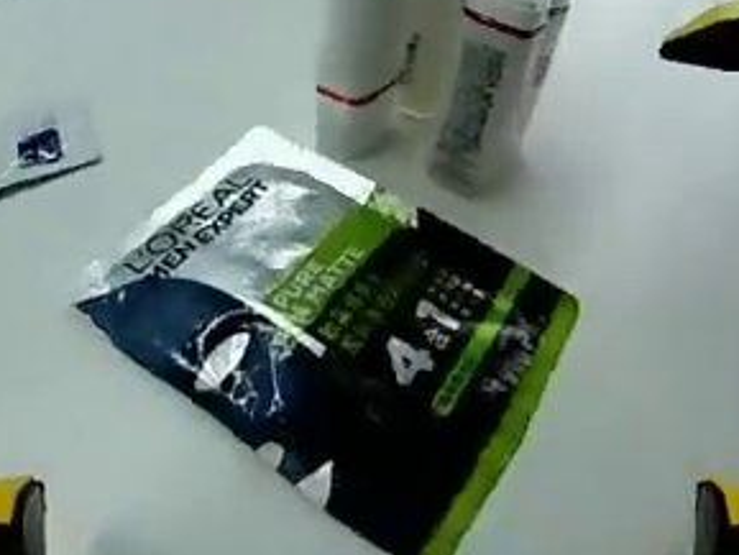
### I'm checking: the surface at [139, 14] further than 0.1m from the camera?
yes

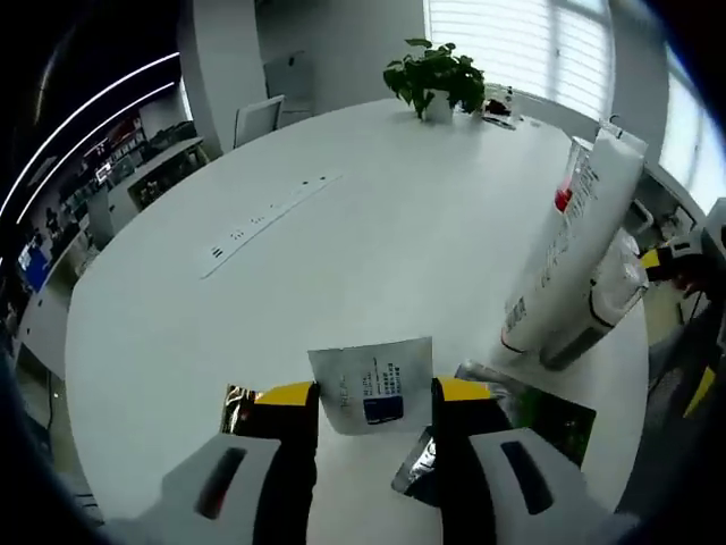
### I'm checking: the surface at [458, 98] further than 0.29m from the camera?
yes

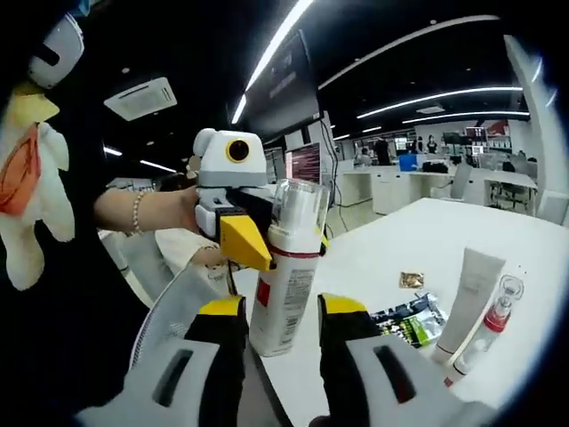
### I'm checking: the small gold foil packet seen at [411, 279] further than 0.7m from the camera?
no

